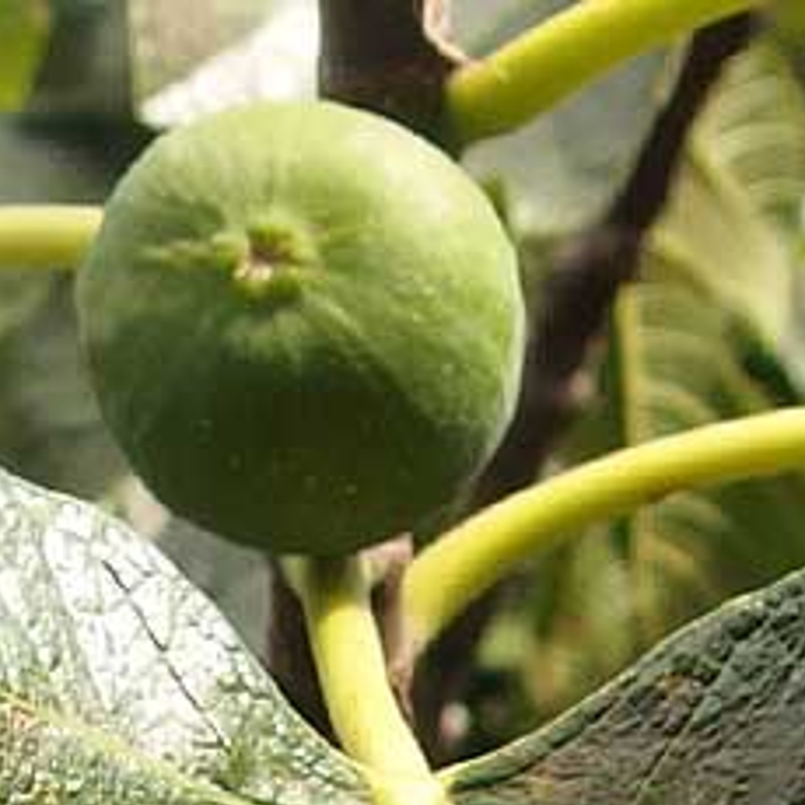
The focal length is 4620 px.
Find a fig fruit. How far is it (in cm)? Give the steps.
Location: (302, 327)
Endpoints: (180, 131), (421, 519)
Size in pixels = sqrt((421 - 180)^2 + (519 - 131)^2) = 457 px
Actual size: about 4.2 cm
Depth = focal length * actual size / size in pixels = 4620 * 4.2 / 457 = 42.5 cm
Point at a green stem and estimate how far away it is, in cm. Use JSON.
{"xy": [722, 463], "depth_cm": 46.8}
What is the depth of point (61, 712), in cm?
40.1
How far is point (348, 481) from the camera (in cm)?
42.7
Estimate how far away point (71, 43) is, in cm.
67.7
